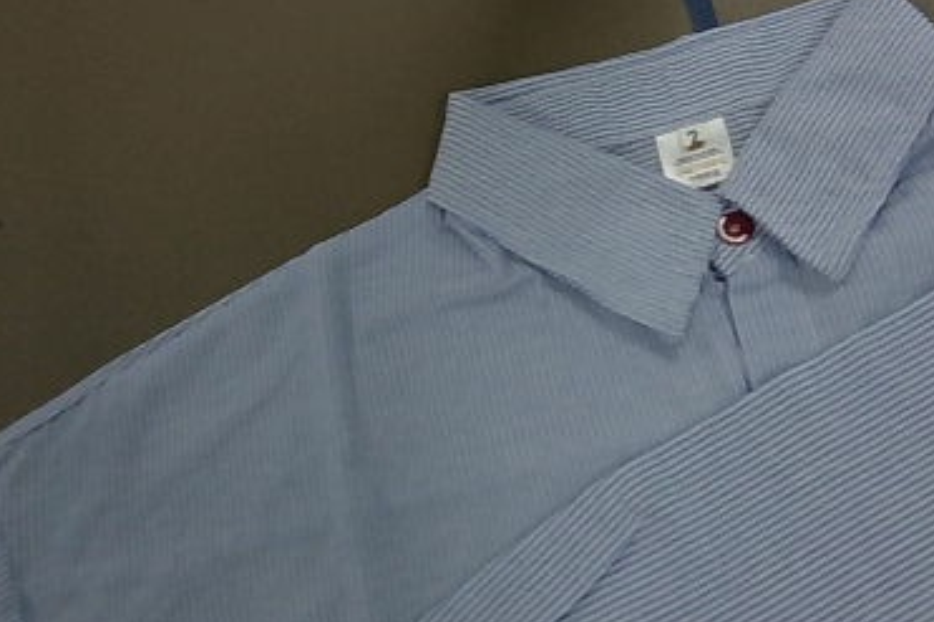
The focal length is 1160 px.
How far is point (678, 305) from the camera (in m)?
0.393
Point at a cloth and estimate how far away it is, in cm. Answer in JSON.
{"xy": [144, 580], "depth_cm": 37.6}
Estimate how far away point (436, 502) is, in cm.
37.7
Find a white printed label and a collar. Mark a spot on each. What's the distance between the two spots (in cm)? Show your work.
White printed label: pixel (693, 157), depth ≈ 41.9 cm
Collar: pixel (849, 69), depth ≈ 42.2 cm
Offset across the image ≈ 6.5 cm
Depth offset = 42.2 - 41.9 = 0.3 cm
Distance = √(offset across the image² + depth offset²) = √(6.5² + 0.3²) = 6.5 cm
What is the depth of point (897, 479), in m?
0.365
